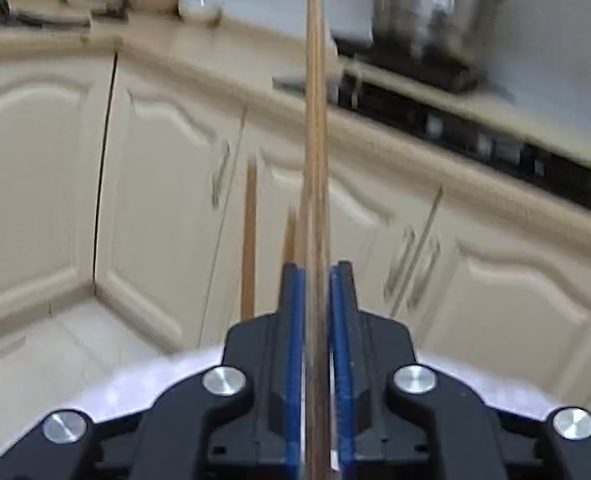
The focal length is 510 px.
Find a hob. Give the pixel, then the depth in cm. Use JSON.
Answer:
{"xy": [474, 135], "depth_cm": 87.1}

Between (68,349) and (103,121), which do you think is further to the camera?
(68,349)

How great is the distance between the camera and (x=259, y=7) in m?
1.521

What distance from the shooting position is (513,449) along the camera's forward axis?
0.251ft

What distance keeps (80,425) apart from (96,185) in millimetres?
1310

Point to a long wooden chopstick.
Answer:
(315,126)

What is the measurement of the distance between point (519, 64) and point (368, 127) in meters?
0.600

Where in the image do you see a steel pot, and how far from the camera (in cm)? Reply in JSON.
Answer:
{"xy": [436, 2], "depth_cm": 90.4}

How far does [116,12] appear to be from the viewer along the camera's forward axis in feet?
4.518

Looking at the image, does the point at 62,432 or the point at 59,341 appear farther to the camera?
the point at 59,341

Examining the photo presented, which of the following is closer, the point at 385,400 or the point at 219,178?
the point at 385,400

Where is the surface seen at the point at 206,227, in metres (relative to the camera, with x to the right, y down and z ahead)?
(-0.194, -0.025, 1.118)

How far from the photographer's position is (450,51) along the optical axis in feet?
3.174

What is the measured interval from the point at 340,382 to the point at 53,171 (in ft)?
3.961

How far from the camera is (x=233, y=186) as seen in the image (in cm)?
104.4

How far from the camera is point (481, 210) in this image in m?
0.790

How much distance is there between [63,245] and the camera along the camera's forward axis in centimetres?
127.6

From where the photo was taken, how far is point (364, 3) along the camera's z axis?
4.407ft

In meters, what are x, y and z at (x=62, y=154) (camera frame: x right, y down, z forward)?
(-0.558, -0.187, 1.127)
